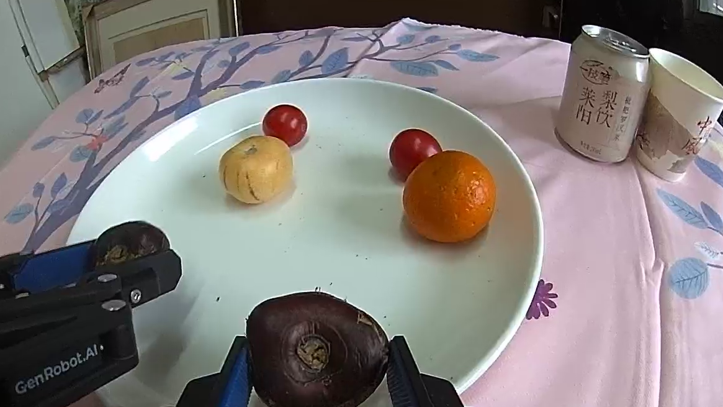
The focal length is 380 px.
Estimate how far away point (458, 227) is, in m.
0.17
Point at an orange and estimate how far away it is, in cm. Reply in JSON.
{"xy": [450, 189], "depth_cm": 16.3}
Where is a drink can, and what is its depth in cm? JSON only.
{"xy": [606, 86], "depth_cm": 17.9}
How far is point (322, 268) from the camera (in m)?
0.19
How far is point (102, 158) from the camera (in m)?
0.31
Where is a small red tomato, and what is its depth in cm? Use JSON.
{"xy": [285, 122], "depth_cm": 24.4}
